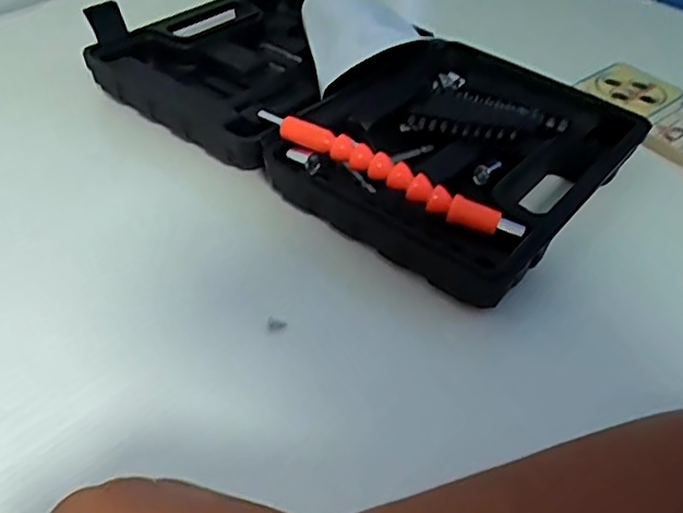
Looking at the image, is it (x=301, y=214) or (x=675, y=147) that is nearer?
(x=301, y=214)

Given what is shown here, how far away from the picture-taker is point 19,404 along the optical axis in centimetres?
30.3

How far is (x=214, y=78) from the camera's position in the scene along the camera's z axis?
48.5cm

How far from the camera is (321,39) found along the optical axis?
47.8cm

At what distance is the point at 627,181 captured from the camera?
578mm

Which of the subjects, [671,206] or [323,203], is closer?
[323,203]

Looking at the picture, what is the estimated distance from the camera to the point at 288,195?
1.322ft

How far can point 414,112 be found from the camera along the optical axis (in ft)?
1.478

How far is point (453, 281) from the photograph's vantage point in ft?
1.141

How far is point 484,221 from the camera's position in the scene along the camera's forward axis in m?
0.365

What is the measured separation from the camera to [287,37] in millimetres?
562

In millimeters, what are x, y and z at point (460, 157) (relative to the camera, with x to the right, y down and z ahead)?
(77, -63, 430)

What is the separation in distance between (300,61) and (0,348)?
30.8cm

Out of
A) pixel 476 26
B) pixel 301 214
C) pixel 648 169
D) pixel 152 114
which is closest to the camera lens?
pixel 301 214

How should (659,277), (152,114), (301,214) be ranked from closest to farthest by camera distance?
(301,214) < (152,114) < (659,277)

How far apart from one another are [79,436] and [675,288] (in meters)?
0.629

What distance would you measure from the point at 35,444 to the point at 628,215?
53.8 cm

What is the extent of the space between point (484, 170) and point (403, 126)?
6.6cm

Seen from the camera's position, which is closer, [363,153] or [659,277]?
[363,153]

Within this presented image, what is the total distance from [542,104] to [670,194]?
0.157 metres

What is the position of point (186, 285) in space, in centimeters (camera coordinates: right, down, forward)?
(-8.4, 1.6, 36.4)

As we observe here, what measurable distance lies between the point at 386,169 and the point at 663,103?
0.260 meters

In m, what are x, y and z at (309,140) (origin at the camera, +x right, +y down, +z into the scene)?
(-0.019, -0.068, 0.391)
